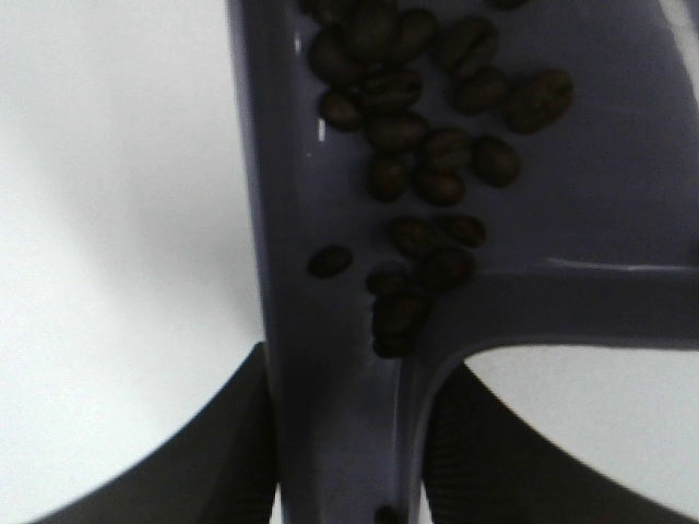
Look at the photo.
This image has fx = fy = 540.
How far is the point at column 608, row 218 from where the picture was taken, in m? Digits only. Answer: 0.12
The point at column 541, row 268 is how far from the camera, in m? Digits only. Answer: 0.12
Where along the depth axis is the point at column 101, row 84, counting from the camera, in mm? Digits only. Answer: 129
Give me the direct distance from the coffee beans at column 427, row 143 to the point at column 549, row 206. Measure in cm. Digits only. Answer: 3
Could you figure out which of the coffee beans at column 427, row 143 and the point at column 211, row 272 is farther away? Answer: point at column 211, row 272
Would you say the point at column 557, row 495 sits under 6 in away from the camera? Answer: yes
